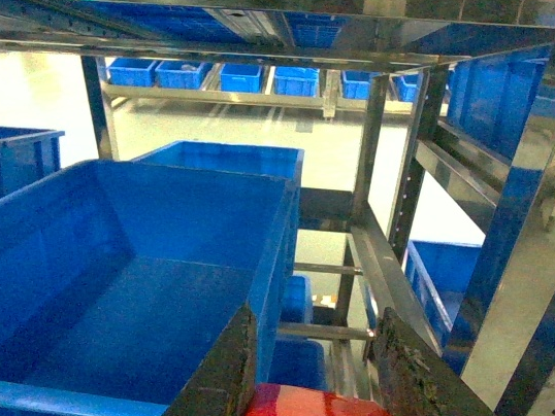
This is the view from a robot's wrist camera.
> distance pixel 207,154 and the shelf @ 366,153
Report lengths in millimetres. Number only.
390
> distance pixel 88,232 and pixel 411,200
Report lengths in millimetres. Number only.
700
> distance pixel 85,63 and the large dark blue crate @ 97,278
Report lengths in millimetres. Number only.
570
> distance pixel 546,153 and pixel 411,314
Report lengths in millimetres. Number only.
424
